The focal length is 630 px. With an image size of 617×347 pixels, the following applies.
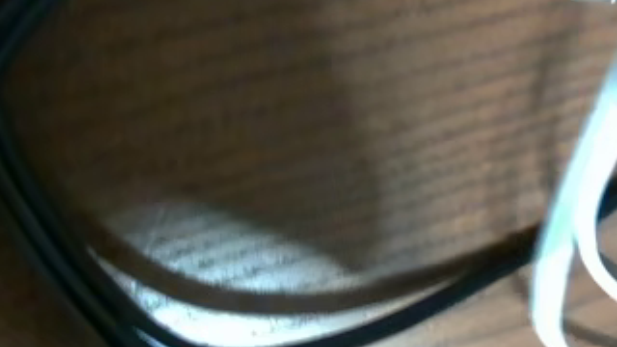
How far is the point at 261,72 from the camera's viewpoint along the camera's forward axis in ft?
0.322

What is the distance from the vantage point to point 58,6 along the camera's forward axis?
0.284 ft

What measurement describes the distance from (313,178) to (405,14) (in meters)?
0.030

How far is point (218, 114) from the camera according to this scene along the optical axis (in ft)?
0.320

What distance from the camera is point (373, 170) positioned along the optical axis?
0.109 meters

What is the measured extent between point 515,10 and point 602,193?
0.148 feet

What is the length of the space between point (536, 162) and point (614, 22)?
0.096ft

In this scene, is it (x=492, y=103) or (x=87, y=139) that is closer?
(x=87, y=139)

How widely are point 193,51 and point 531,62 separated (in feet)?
0.198

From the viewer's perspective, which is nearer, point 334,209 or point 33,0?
point 33,0

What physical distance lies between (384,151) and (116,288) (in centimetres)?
5.0

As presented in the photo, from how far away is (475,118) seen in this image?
0.371 ft

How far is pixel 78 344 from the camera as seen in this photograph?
3.93 inches

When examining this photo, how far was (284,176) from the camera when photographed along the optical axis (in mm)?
104

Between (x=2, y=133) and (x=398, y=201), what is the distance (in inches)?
2.50

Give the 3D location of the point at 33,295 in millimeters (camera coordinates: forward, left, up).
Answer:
(96, 42, -19)

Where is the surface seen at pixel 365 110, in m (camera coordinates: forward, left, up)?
(0.106, -0.010, 0.010)

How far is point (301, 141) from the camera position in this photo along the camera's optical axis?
103 millimetres

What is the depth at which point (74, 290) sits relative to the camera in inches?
3.76

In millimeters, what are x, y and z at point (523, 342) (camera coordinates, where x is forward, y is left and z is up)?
(133, -48, -37)
